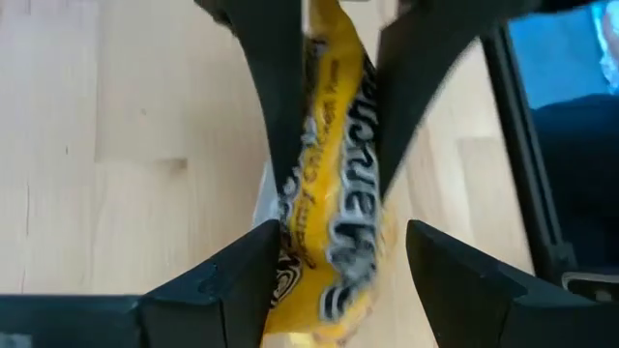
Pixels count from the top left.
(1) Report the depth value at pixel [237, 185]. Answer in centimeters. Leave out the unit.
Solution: 18.8
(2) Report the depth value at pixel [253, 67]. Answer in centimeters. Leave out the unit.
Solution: 9.3
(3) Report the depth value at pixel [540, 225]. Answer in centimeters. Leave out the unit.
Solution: 23.6
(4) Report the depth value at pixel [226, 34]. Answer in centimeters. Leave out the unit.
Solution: 20.5
